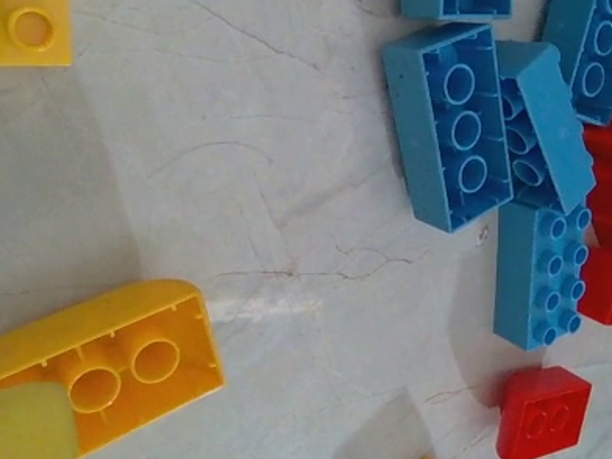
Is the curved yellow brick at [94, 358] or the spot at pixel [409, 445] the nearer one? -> The curved yellow brick at [94, 358].
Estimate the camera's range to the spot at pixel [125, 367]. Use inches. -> 6.5 in.
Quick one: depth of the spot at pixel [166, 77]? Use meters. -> 0.167 m.
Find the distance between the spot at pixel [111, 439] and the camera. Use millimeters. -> 164 mm.
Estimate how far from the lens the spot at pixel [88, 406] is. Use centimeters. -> 16.1 cm.
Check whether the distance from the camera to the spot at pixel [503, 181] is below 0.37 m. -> Yes.
